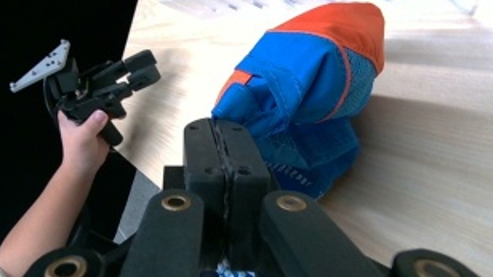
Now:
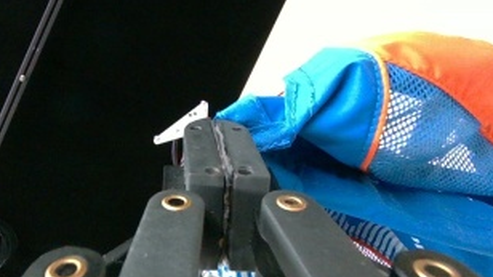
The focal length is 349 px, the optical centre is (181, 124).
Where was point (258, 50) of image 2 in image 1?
hidden
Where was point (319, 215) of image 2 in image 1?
on the gripper
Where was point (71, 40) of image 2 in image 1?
out of view
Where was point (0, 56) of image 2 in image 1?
out of view
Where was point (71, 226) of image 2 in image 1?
[3, 215]
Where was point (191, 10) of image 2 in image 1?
out of view
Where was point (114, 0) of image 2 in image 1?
out of view
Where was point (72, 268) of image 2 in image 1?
on the gripper
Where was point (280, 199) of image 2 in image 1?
on the gripper
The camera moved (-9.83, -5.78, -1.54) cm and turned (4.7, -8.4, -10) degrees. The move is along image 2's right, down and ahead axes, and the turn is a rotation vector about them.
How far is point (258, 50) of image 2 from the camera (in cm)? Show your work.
Same point in image 1: hidden, so can't triangulate
Estimated depth ≈ 144.3 cm
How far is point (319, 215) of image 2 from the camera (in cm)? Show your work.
Same point in image 1: it moves with the camera, so can't triangulate
Estimated depth ≈ 6.8 cm
